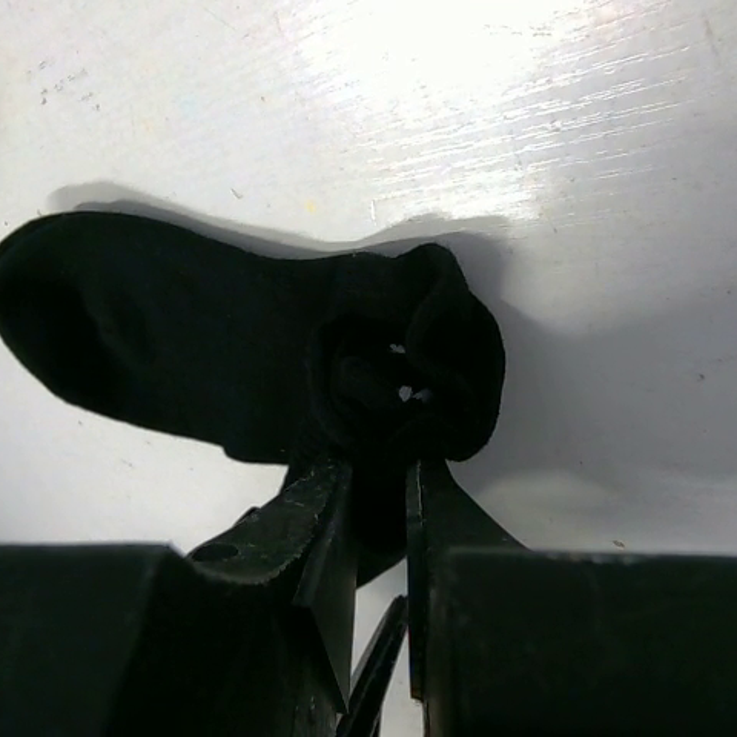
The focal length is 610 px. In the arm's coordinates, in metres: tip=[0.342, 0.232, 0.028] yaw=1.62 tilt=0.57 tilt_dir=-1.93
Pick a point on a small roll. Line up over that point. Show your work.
Small roll: pixel (419, 361)
Spot straight below the gripper: (425, 397)
Offset right in the picture: about 0.007 m
Offset up in the picture: about 0.026 m
Picture right, in the arm's axes = (cos(yaw), sin(yaw)) = (cos(1.62), sin(1.62)) = (-0.049, 0.999)
Picture up, in the arm's axes = (-sin(yaw), cos(yaw)) = (-0.999, -0.049)
Move = offset right * picture right + offset up * picture up = 0.007 * (-0.049, 0.999) + 0.026 * (-0.999, -0.049) = (-0.026, 0.006) m
Goal = tip + move = (0.342, 0.232) + (-0.026, 0.006) = (0.316, 0.238) m
Distance to move = sqrt((-0.026)^2 + 0.006^2) = 0.027 m
Lined up to begin with (within 0.02 m)? 0.027 >= 0.02, so no
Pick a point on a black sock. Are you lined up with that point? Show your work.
Black sock: pixel (168, 329)
Spot straight below the gripper: (425, 397)
Offset right in the picture: about -0.086 m
Offset up in the picture: about -0.001 m
Picture right, in the arm's axes = (cos(yaw), sin(yaw)) = (cos(1.62), sin(1.62)) = (-0.049, 0.999)
Picture up, in the arm's axes = (-sin(yaw), cos(yaw)) = (-0.999, -0.049)
Move = offset right * picture right + offset up * picture up = -0.086 * (-0.049, 0.999) + (-0.001) * (-0.999, -0.049) = (0.005, -0.086) m
Goal = tip + move = (0.342, 0.232) + (0.005, -0.086) = (0.347, 0.146) m
Distance to move = sqrt(0.005^2 + (-0.086)^2) = 0.086 m
Lined up (within 0.02 m)? 0.086 >= 0.02, so no
